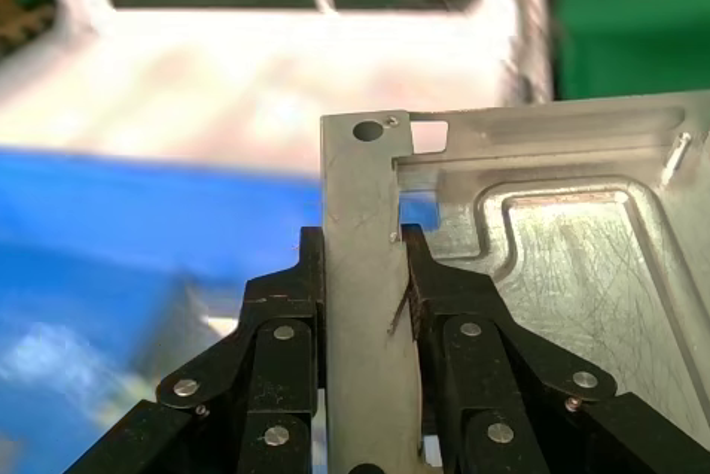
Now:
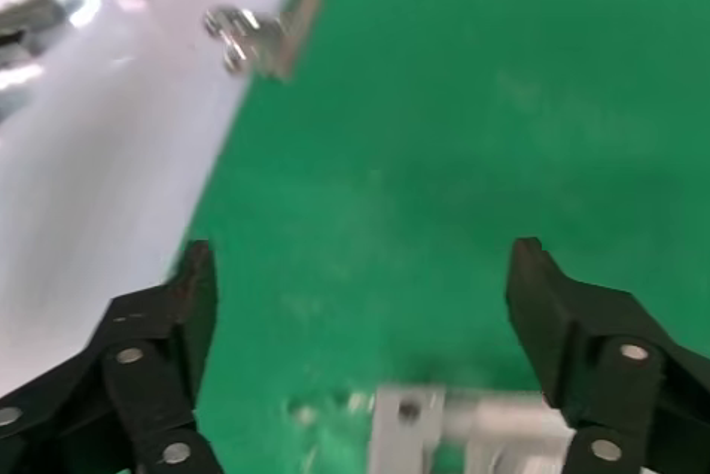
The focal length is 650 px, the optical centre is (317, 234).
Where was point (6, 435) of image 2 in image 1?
on the gripper
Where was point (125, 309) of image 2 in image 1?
on the gripper
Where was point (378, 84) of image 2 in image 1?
out of view
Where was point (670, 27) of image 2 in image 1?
out of view
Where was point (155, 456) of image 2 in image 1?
on the gripper
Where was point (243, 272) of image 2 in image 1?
out of view
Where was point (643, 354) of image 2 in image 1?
on the gripper
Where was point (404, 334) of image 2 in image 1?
out of view
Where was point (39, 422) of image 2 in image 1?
on the gripper
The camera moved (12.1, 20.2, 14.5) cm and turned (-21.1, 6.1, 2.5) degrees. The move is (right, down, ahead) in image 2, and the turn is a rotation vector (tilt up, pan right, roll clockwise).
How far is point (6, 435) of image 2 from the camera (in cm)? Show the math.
Match in image 1: it moves with the camera, so can't triangulate
Depth by eye ≈ 9.8 cm
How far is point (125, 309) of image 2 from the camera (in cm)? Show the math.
Match in image 1: it moves with the camera, so can't triangulate
Depth by eye ≈ 13.2 cm
